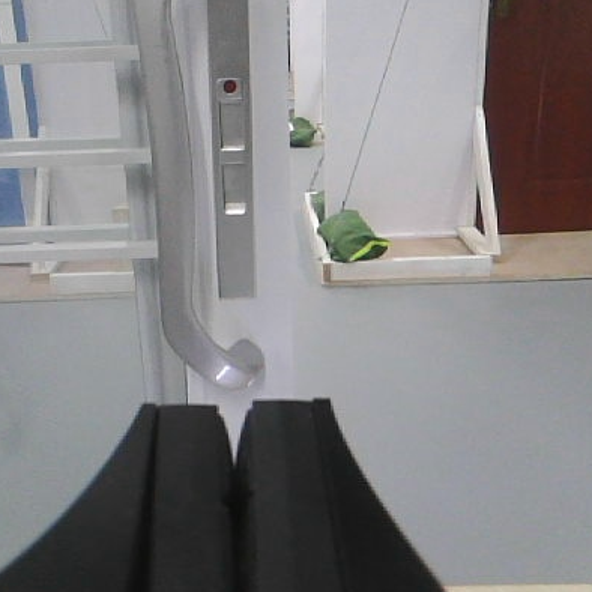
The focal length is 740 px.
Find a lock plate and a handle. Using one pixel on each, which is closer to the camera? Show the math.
Lock plate: at (235, 131), depth ~ 48.8 cm
Handle: at (170, 164), depth ~ 43.9 cm
Comparison: 43.9 < 48.8
Answer: handle
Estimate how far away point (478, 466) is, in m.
1.680
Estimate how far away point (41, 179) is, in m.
0.512
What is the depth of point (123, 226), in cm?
51.1
